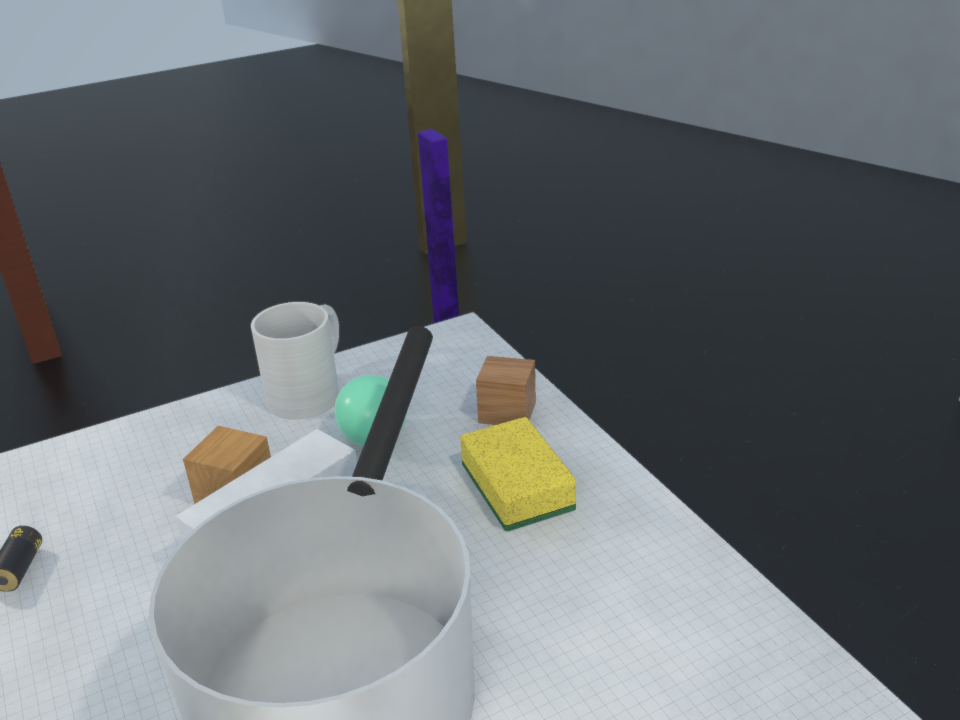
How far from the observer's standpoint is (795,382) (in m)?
2.326

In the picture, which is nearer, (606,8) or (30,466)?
(30,466)

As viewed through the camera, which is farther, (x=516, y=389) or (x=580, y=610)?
(x=516, y=389)

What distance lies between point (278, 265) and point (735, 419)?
1465 millimetres

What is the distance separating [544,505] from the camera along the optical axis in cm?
82.3

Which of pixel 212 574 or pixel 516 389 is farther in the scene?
pixel 516 389

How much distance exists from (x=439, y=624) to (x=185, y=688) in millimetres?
217

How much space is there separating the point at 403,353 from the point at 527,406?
0.177 meters

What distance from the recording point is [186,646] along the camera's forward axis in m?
0.669

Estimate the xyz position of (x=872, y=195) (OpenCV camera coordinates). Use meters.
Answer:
(1.266, -0.531, 3.206)

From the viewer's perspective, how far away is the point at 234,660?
0.715m

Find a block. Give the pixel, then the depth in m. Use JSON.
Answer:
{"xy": [505, 390], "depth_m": 0.925}

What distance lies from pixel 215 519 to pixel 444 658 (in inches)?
7.74

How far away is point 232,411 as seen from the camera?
0.991 metres

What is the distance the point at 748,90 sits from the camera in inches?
142.88

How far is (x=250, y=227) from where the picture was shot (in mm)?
3232

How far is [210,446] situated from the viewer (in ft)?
2.811

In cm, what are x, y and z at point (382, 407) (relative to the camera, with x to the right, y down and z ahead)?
(-7.5, 3.6, 76.1)

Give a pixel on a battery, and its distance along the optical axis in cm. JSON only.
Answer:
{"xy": [17, 556], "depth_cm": 79.2}
